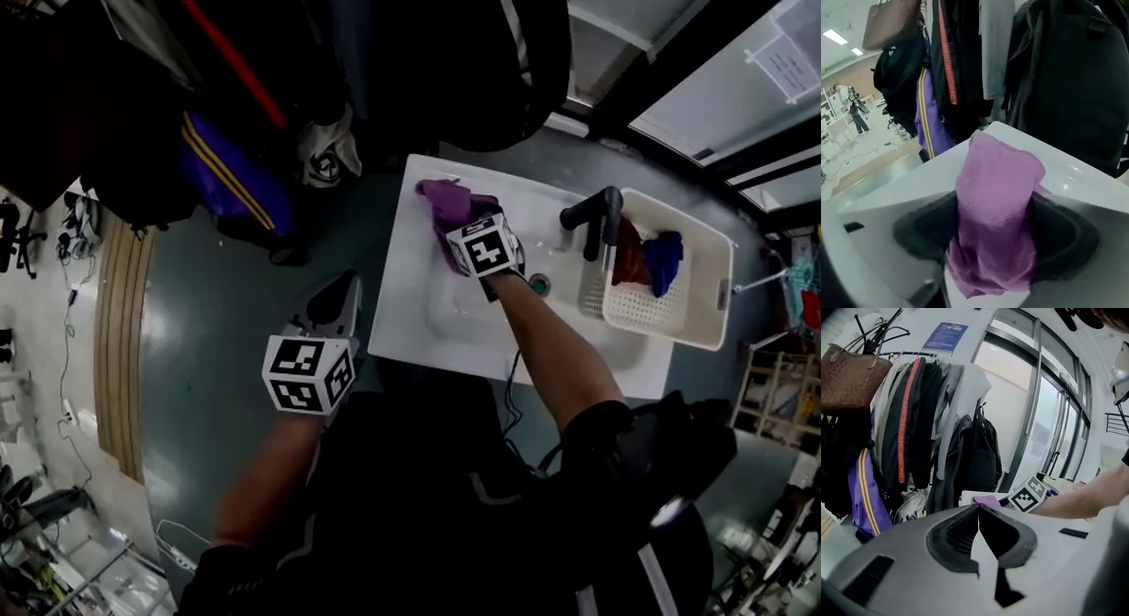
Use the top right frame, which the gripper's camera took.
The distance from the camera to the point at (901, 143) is 2.178 metres.
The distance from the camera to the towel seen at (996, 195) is 0.084 metres.
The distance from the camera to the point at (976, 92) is 0.379 metres.
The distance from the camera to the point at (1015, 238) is 0.078 metres.
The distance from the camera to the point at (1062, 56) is 0.120 metres.
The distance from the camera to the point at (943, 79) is 0.394 metres.
